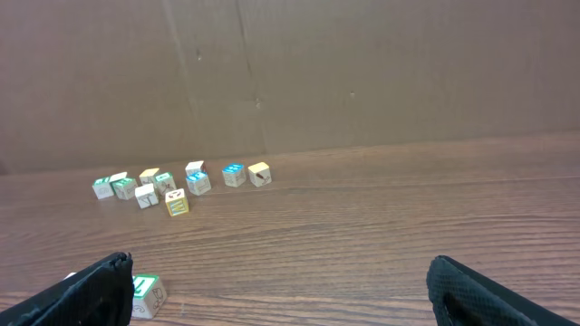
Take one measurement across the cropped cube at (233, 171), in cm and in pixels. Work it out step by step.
True size ≈ 4.2 cm
Edges: (231, 164), (237, 185)
Apparent size = √((237 − 231)² + (185 − 164)²) = 22 px
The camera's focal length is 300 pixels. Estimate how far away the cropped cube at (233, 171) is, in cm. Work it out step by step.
Distance from the camera = focal length × true size ÷ apparent size = 300 × 4.2 ÷ 22 = 57.3 cm
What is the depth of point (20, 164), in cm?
82.4
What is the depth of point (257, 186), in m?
0.53
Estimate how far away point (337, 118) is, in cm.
60.5
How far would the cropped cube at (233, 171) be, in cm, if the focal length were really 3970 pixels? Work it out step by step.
Distance from the camera = focal length × true size ÷ apparent size = 3970 × 4.2 ÷ 22 = 757.9 cm
